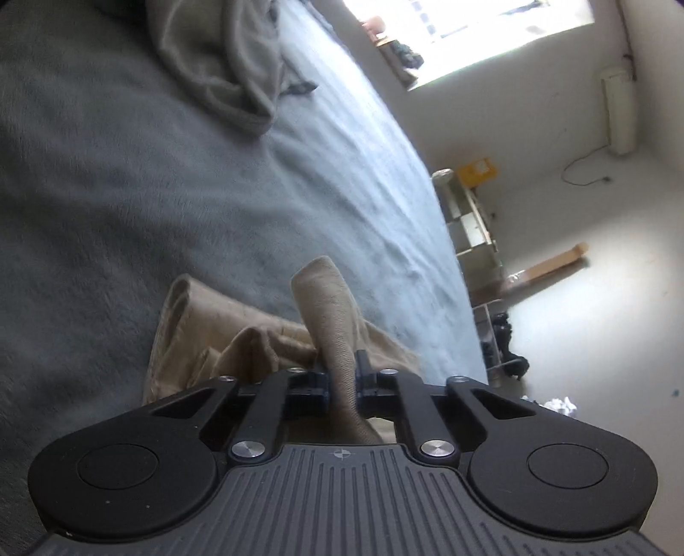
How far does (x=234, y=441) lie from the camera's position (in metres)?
0.062

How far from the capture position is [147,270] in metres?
0.137

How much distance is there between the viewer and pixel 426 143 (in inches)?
78.23

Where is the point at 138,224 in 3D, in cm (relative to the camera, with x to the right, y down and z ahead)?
(-10.4, -2.9, 13.8)

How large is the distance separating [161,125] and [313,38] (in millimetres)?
708

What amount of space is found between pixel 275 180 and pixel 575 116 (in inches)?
101.97

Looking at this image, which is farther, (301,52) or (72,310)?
(301,52)

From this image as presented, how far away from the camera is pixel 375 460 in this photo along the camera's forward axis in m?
0.058

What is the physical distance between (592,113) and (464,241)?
1.608 meters

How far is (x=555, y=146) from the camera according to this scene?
1918mm

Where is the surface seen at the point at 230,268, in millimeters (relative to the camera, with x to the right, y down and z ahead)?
(-68, -8, 186)

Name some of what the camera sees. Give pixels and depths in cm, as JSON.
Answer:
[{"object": "grey garment", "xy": [222, 64], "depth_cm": 24.6}, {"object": "grey-blue blanket", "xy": [128, 214], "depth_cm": 13.4}]

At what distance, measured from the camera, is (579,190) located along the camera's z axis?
1904 mm

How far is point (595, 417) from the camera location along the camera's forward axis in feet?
4.135

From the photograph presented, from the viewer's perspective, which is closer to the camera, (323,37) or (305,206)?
(305,206)

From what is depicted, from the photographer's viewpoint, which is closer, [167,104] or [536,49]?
[167,104]

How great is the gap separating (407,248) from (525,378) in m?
1.597

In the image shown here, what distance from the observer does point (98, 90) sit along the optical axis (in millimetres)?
128
